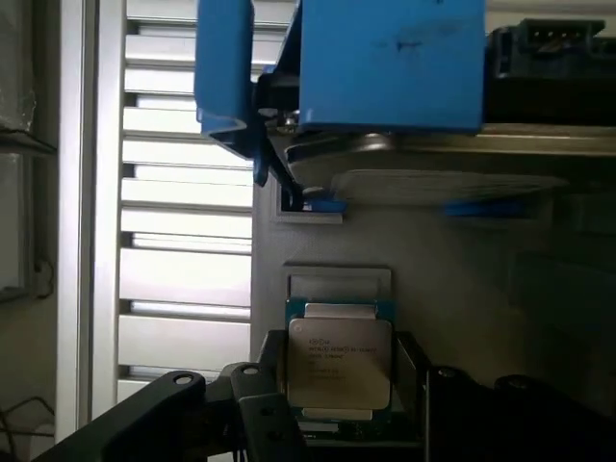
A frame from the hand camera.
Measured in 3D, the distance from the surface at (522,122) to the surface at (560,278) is 5.3 in.
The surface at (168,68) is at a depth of 8.4 in.
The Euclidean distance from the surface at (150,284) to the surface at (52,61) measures 43.1 in.
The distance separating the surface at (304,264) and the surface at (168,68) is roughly 5.3 in.
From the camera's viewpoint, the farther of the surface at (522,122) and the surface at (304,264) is the surface at (304,264).
